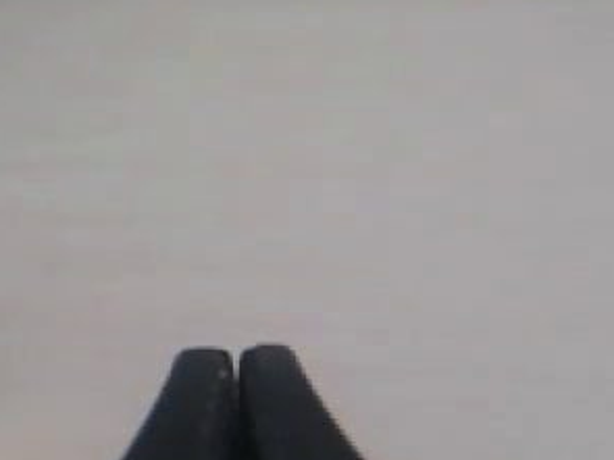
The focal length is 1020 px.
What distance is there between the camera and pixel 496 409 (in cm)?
37.4

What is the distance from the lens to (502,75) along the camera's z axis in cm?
56.4

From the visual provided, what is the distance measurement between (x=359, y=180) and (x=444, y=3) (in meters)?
0.201

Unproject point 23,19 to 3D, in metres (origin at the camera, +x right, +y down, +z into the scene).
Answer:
(-0.176, -0.130, 0.618)

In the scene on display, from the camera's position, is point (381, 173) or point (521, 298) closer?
point (521, 298)

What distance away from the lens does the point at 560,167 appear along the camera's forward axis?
1.620 feet

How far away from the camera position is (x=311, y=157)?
0.497m

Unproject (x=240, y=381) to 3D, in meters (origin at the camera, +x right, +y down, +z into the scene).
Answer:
(-0.007, 0.016, 0.107)

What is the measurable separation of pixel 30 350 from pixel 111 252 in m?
0.064

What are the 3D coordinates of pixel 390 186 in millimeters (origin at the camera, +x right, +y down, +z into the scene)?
(38, -20, 479)

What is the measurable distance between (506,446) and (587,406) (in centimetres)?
3.6

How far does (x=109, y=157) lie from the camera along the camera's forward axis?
49.6cm

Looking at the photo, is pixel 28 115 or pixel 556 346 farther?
pixel 28 115

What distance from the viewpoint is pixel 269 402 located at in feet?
0.335

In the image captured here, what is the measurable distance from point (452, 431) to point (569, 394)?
0.153 feet

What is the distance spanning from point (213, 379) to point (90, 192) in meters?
0.378

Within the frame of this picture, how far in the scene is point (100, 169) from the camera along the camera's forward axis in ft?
1.602

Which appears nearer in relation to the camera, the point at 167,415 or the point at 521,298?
the point at 167,415

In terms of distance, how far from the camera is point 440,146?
0.507 m

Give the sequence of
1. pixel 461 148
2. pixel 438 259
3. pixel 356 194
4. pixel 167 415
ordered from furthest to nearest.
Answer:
pixel 461 148 > pixel 356 194 > pixel 438 259 > pixel 167 415

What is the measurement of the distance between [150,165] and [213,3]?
7.30 inches

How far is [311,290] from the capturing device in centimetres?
42.1

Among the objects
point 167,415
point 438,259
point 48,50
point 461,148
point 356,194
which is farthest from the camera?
point 48,50
